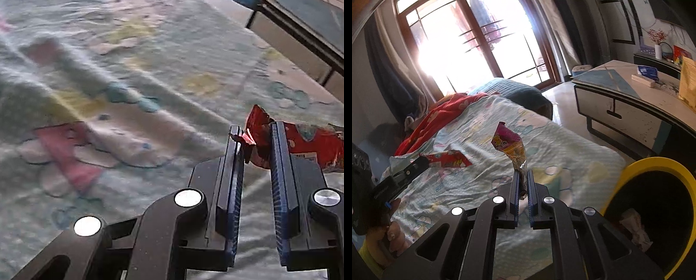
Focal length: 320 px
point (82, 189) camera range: 7.2 in
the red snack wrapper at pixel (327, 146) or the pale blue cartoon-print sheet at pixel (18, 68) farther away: the pale blue cartoon-print sheet
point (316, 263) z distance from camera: 2.6 in
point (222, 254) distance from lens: 2.8 in
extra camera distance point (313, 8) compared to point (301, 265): 32.3 in
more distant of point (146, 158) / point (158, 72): point (158, 72)
